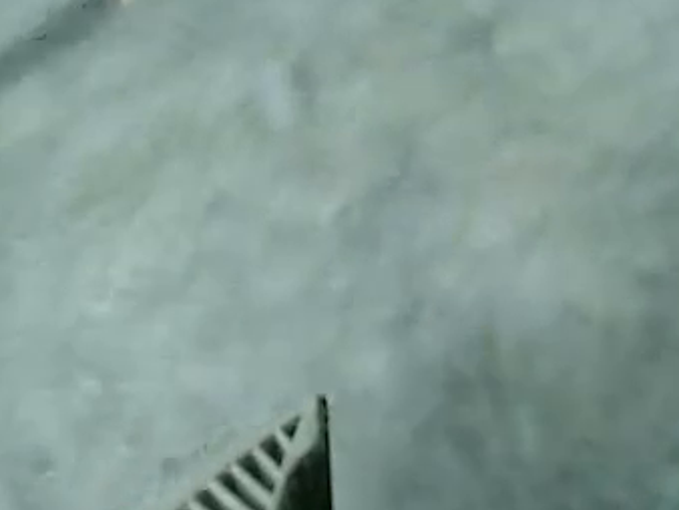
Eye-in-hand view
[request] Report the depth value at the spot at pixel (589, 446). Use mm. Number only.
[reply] 161
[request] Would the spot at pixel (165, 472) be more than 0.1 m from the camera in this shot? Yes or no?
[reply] Yes
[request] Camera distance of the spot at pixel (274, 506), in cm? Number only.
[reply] 10.1
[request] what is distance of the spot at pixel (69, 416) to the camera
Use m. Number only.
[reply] 0.200
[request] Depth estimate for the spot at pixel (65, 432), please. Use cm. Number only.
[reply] 19.8
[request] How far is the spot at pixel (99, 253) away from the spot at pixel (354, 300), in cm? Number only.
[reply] 6.5
